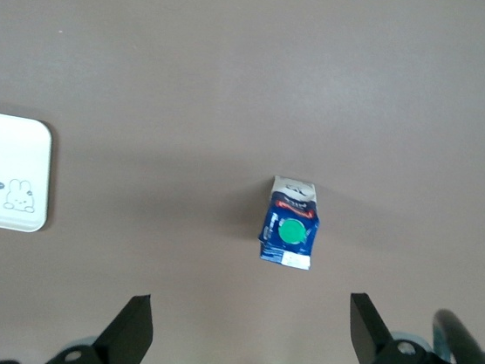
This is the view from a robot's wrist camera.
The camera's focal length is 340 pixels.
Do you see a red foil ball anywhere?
no
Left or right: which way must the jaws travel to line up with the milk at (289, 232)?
right
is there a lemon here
no
